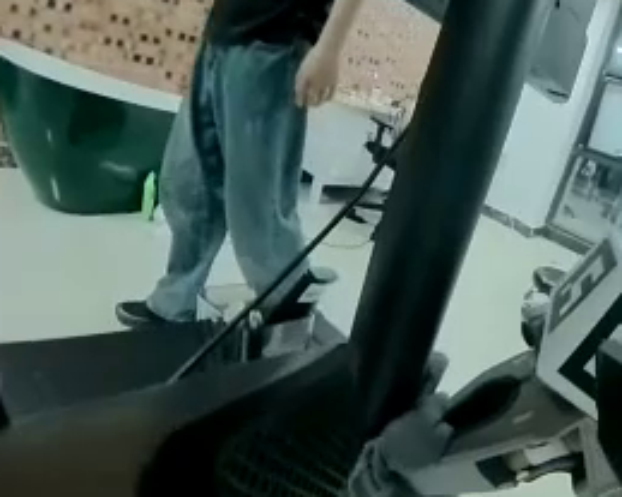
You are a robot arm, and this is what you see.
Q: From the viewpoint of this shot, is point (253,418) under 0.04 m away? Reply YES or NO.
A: NO
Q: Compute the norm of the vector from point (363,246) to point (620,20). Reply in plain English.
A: approx 3.31 m
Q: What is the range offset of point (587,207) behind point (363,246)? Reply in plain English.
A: Point (587,207) is 0.59 m farther back.
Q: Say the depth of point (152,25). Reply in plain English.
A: I'd estimate 2.10 m.
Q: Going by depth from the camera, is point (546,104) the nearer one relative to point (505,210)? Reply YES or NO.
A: YES
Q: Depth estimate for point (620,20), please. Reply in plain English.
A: I'd say 2.13 m.
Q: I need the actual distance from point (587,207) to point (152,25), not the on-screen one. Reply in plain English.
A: That's roughly 3.85 m.
